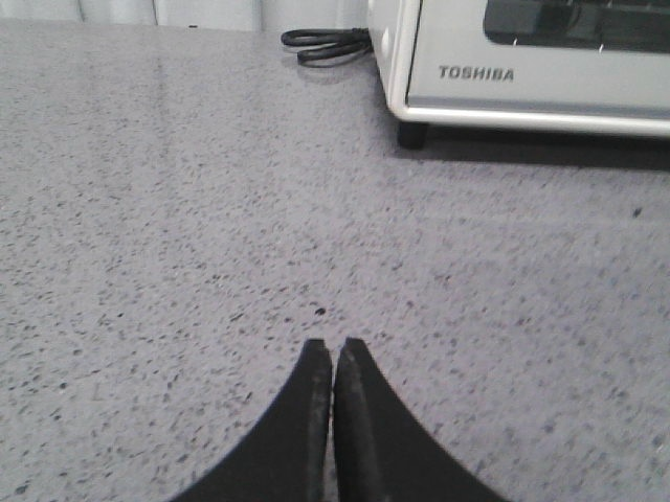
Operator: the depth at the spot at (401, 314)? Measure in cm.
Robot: 20.5 cm
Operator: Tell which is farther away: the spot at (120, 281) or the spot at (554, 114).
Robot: the spot at (554, 114)
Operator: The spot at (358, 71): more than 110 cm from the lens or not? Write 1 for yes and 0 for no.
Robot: 0
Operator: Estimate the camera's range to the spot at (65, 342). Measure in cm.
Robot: 18.6 cm
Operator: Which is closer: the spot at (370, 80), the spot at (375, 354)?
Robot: the spot at (375, 354)
